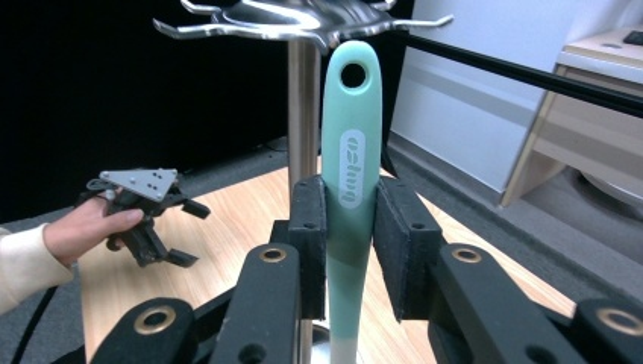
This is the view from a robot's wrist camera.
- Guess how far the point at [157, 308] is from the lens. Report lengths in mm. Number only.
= 58
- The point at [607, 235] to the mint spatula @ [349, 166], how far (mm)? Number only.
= 1904
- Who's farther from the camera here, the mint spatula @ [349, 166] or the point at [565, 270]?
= point at [565, 270]
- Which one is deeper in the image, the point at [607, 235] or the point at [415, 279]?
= point at [607, 235]
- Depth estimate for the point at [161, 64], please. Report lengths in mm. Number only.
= 1338
